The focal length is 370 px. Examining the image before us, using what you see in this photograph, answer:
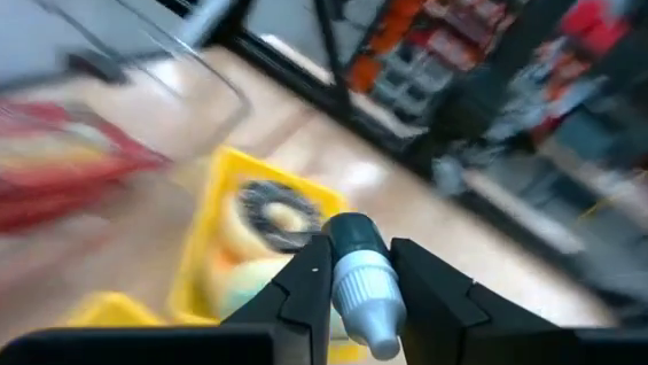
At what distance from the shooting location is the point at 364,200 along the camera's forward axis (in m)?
0.44

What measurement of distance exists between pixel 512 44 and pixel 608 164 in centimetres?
204.6

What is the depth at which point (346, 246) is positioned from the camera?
97mm

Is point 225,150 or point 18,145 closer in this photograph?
point 18,145

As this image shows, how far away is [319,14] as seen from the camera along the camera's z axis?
503mm

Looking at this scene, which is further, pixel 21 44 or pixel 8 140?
pixel 21 44

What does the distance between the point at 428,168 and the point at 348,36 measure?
82.72 inches

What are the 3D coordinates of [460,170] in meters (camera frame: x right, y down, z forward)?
(0.204, -0.018, 0.553)

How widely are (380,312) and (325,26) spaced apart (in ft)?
1.62

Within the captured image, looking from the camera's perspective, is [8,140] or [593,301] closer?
[8,140]

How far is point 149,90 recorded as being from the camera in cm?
38.6

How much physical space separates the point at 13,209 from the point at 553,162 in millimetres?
2466

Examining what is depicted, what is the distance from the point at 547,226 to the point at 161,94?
0.63 metres

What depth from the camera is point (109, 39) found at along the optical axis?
419mm

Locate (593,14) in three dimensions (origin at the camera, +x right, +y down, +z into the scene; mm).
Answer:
(1202, -749, 1642)

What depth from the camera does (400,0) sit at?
83.79 inches

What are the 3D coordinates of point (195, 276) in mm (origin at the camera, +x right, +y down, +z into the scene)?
(-78, 57, 222)

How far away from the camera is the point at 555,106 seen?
1.85m

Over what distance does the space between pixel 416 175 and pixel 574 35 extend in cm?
165.1

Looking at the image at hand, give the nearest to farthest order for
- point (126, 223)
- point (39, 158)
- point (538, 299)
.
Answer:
point (39, 158) < point (126, 223) < point (538, 299)

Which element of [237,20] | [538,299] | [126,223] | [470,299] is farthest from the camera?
[237,20]

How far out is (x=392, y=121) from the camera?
2.044 ft

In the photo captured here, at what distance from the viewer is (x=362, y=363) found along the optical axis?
0.27 metres
